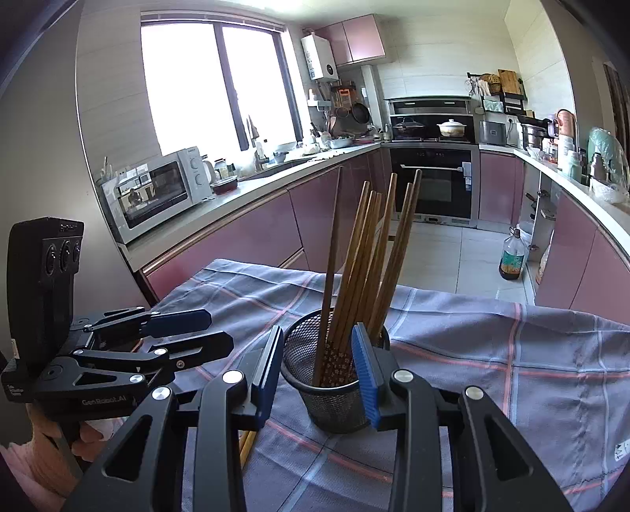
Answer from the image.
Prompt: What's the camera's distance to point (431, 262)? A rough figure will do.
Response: About 1.6 m.

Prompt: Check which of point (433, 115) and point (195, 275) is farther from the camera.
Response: Point (433, 115).

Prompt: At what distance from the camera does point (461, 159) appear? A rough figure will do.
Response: About 1.6 m.

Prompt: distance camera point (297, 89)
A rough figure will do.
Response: About 1.8 m.

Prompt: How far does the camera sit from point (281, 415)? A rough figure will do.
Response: About 0.2 m.

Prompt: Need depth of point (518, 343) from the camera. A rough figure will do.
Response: About 0.2 m.

